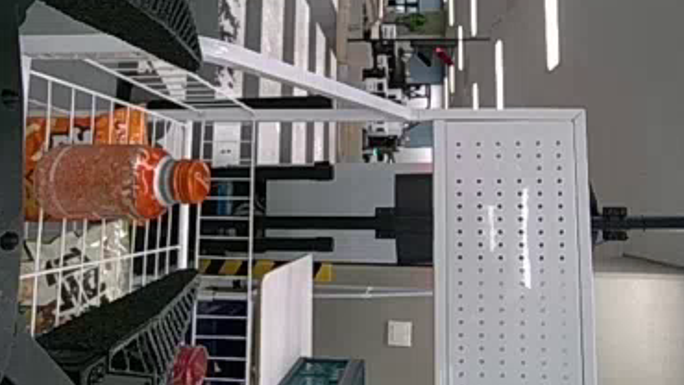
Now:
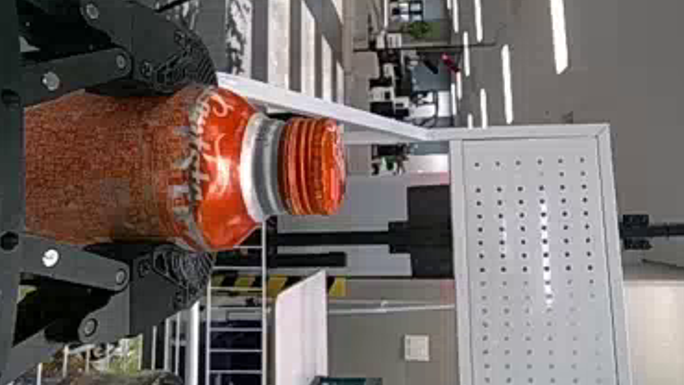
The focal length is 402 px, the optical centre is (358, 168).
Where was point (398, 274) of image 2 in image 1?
[383, 261]
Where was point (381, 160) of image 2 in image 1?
[372, 151]
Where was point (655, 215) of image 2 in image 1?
[634, 209]
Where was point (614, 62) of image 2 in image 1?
[604, 59]
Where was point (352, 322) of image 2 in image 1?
[337, 307]
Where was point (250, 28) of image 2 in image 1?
[244, 12]
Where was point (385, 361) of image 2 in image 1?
[369, 345]
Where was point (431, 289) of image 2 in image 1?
[416, 277]
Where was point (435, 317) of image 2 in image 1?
[420, 304]
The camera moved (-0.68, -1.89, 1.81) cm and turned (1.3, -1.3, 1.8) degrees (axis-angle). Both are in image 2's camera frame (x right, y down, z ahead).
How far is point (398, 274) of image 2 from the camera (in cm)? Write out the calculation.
Same point in image 1: (383, 261)
Lens distortion: small
Without the rotation = (383, 261) rotated by (-1.3, 1.3, -1.8) degrees = (395, 270)
Parallax in y = 270 - 274 = -4 px, too small to triangulate
Depth ≈ 209.3 cm
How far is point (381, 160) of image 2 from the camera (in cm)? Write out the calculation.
Same point in image 1: (372, 151)
Lens distortion: small
Without the rotation = (372, 151) rotated by (-1.3, 1.3, -1.8) degrees = (381, 160)
Parallax in x = 381 - 381 = 0 px, too small to triangulate
Depth ≈ 816.4 cm
